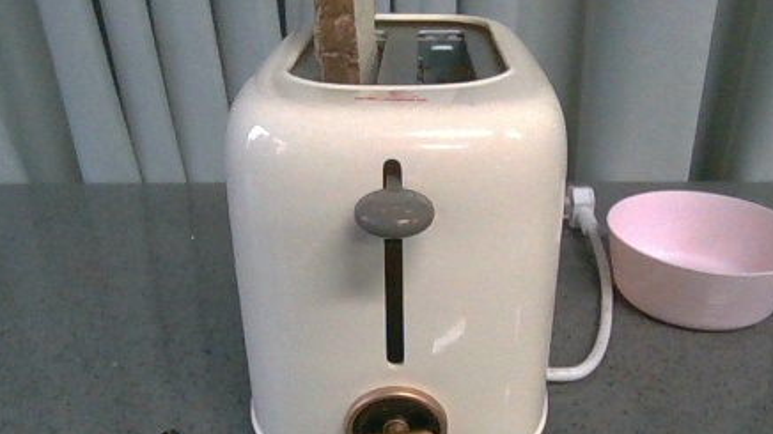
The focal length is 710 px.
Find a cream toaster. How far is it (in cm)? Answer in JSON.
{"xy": [398, 202], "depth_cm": 20.8}
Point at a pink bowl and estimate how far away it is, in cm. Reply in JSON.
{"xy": [678, 241], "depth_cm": 48.4}
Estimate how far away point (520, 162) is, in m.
0.23
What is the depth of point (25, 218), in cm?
55.7
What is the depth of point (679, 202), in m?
0.48
